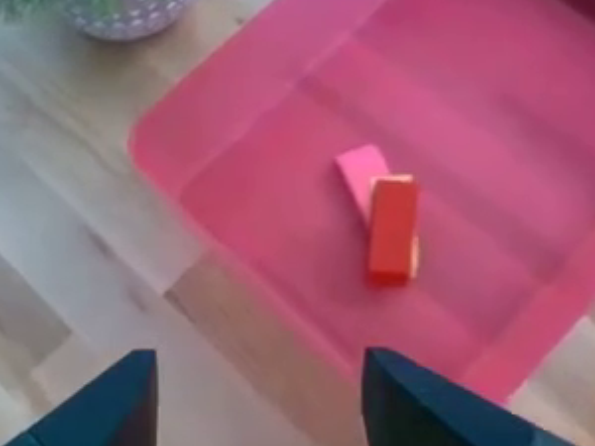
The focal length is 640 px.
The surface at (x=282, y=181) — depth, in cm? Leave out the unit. 34.3
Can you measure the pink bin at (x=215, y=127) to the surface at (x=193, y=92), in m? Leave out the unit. 0.043
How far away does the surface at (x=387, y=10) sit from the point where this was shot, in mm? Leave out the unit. 383
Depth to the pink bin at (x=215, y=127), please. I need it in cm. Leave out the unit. 33.6
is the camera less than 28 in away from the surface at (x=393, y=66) yes
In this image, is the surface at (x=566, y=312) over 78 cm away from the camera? no
